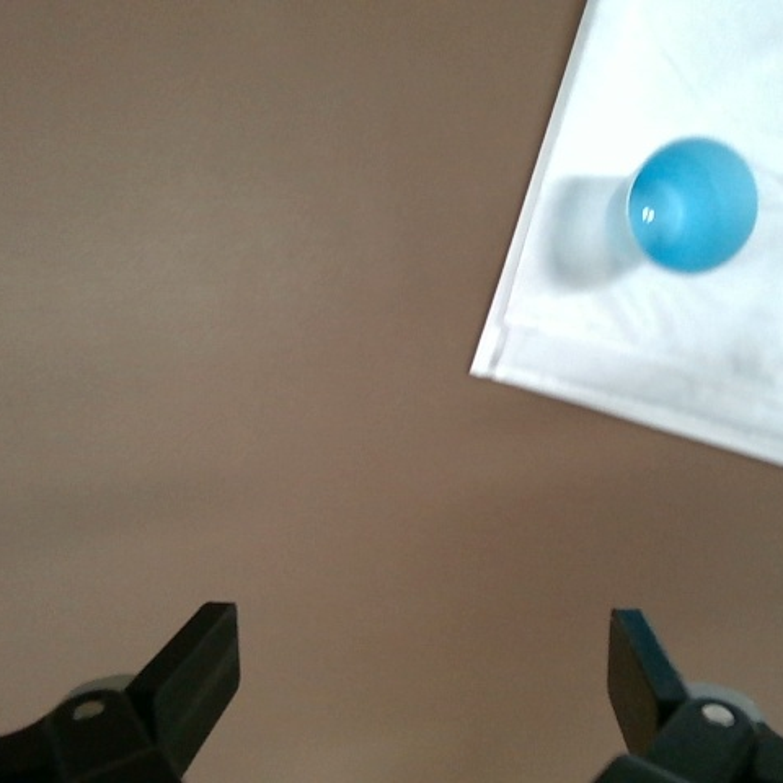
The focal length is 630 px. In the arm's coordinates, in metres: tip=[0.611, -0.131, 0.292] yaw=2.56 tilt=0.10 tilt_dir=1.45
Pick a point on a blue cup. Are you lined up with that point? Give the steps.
Blue cup: pixel (694, 191)
Where the gripper would land: (432, 413)
Offset right in the image ≈ 0.170 m
Offset up in the image ≈ 0.145 m
Image right, in the arm's axes = (cos(yaw), sin(yaw)) = (cos(2.56), sin(2.56)) = (-0.836, 0.549)
Image up, in the arm's axes = (-sin(yaw), cos(yaw)) = (-0.549, -0.836)
Move = offset right × image right + offset up × image up = 0.170 × (-0.836, 0.549) + 0.145 × (-0.549, -0.836) = (-0.222, -0.028) m
Goal = tip + move = (0.611, -0.131) + (-0.222, -0.028) = (0.389, -0.159) m
Distance to move = √((-0.222)² + (-0.028)²) = 0.224 m
Lined up (within 0.02 m)? 0.224 ≥ 0.02, so no
